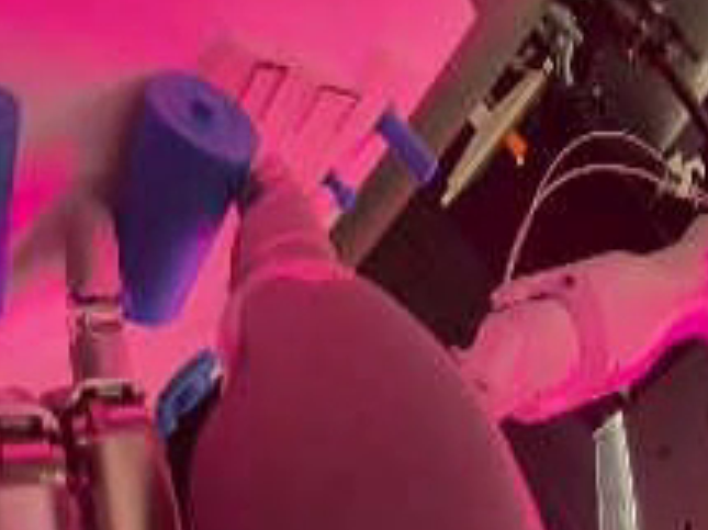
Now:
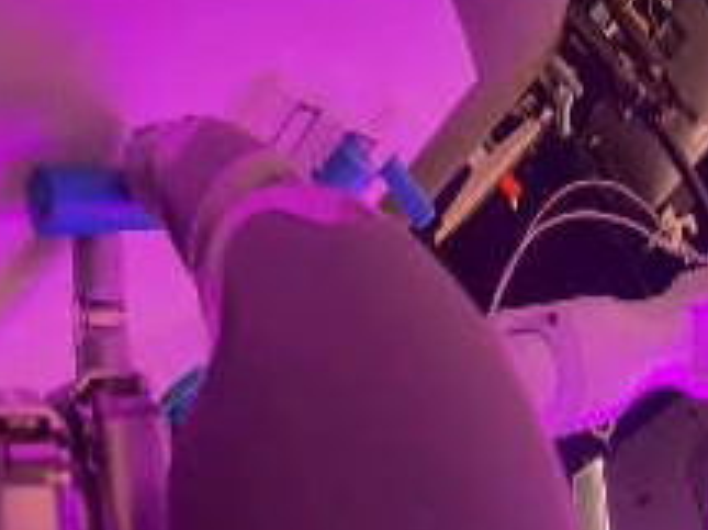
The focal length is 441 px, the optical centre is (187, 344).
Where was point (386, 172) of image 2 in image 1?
[383, 127]
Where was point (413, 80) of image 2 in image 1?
[405, 25]
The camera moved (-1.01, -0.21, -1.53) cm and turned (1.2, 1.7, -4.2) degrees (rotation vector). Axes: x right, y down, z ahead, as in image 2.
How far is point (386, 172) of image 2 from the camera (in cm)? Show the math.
In image 1: (383, 127)
Lens distortion: too large to triangulate
Estimated depth ≈ 26.6 cm
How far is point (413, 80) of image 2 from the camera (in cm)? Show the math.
In image 1: (405, 25)
Lens distortion: too large to triangulate
Estimated depth ≈ 21.6 cm
